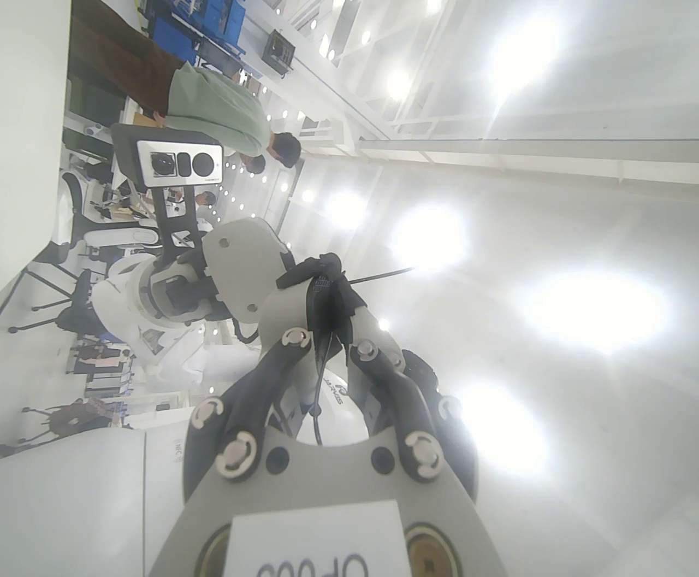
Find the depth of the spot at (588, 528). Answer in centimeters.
294.4 cm

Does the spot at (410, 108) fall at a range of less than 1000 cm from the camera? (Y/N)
Y

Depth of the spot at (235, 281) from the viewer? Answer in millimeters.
136 mm

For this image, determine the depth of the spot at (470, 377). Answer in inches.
141.4 in

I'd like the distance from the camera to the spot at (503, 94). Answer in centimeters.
325.4 cm

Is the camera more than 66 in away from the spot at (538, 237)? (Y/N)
Y

